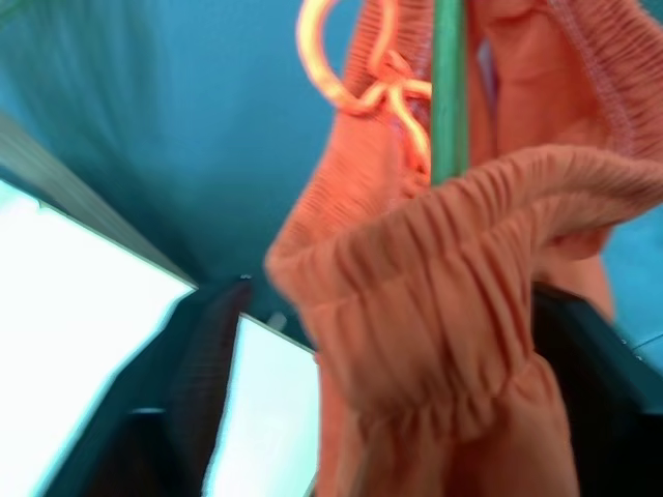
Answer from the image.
Q: Determine whether point (545, 100) or point (172, 355) is closer to the camera.
A: Point (172, 355)
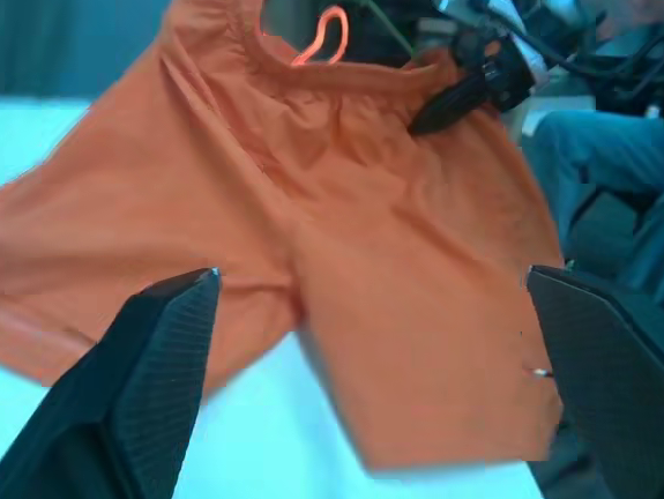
Q: Determine whether point (542, 21) or point (161, 190) is closer to the camera.
A: Point (161, 190)
